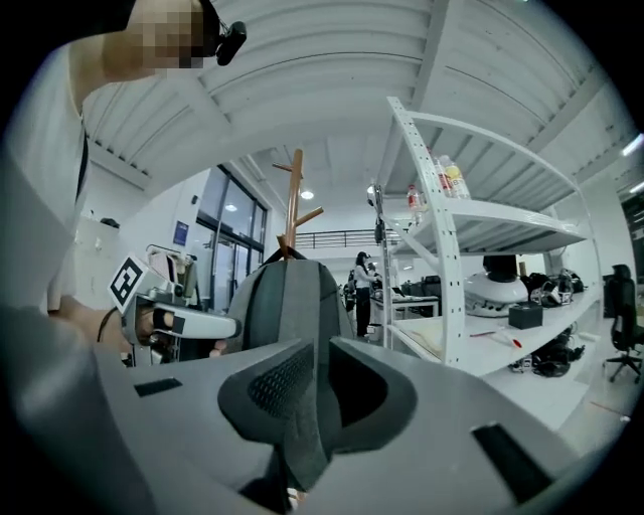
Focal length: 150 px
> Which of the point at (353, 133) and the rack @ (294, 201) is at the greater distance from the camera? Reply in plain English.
That's the point at (353, 133).
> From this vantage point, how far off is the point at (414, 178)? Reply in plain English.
It's about 771 mm away.
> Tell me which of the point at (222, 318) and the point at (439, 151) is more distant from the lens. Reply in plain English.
The point at (439, 151) lies farther out.
